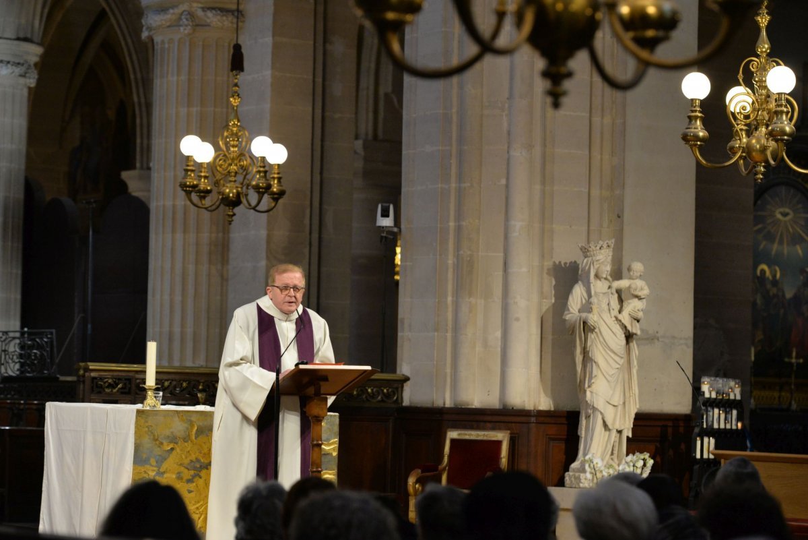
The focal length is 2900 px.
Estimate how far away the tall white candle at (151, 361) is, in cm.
1817.2
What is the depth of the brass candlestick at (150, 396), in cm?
1875.0
